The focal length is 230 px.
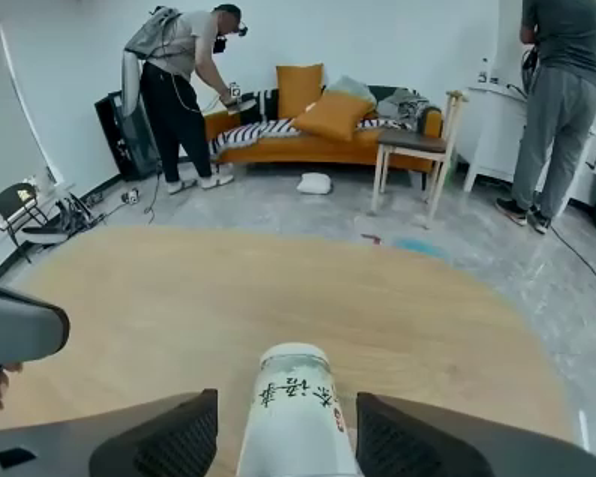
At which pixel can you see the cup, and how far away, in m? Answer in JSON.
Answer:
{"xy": [299, 416], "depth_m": 0.094}

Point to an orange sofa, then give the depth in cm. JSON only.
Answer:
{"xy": [314, 152], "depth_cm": 155.5}

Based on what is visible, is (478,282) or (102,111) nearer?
(478,282)

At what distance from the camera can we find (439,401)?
142mm

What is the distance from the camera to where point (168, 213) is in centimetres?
150.5

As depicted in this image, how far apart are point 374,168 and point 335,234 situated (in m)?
1.036

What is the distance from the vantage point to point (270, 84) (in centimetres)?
194.3

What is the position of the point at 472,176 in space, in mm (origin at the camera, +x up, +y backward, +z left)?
(509, -1492, -1281)

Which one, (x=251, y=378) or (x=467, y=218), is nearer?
(x=251, y=378)

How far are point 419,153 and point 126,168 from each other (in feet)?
9.890

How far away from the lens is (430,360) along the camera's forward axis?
0.570 feet

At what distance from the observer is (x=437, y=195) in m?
1.032

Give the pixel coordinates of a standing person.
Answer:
[562,78]

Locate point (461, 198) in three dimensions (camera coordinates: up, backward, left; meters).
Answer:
(0.320, -1.450, -1.145)

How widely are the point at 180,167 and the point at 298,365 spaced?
291.4 centimetres

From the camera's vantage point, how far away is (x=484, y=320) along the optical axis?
20.3cm

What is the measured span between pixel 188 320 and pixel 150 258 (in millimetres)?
168

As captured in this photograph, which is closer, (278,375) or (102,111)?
(278,375)

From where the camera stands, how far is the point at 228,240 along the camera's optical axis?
0.348 meters

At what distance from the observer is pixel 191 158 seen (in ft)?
5.222
